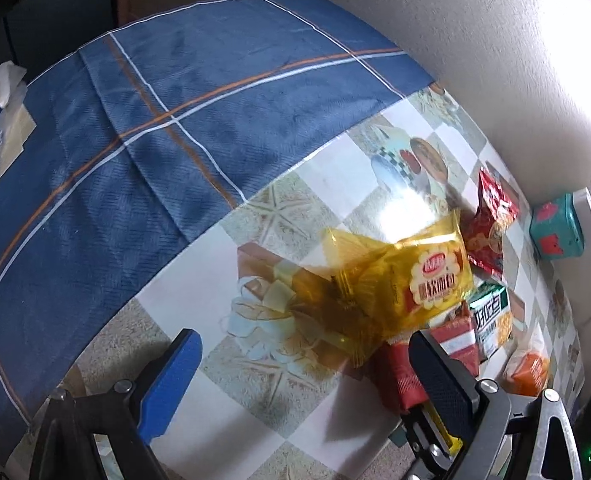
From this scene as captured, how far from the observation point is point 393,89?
248 millimetres

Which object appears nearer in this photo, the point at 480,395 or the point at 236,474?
the point at 480,395

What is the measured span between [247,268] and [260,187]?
0.05 m

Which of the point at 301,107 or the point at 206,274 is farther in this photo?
the point at 301,107

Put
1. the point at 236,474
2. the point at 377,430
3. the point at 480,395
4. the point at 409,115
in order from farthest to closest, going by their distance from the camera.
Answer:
the point at 409,115 → the point at 377,430 → the point at 236,474 → the point at 480,395

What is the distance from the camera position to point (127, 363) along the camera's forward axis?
104mm

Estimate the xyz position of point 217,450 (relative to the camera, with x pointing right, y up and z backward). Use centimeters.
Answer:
(-4.4, -11.4, -10.2)

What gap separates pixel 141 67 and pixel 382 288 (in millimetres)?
259

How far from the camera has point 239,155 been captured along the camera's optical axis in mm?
161

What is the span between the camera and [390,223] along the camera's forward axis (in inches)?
7.15

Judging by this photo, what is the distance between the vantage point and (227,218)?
0.15m

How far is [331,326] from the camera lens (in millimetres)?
145

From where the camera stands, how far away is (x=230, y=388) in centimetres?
11.8

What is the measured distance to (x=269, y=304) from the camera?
13.8 cm

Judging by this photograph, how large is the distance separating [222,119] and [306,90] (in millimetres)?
84

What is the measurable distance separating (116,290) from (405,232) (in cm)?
19.7

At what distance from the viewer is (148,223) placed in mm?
131

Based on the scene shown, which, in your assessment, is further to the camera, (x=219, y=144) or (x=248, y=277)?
(x=219, y=144)

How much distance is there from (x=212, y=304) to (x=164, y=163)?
93 mm

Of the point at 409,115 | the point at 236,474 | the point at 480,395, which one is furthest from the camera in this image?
the point at 409,115

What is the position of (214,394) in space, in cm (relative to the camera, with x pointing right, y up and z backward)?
(-4.3, -8.0, -11.4)

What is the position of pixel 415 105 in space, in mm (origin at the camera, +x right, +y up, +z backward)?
(140, 163, -253)

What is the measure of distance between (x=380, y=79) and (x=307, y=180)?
19.2 cm
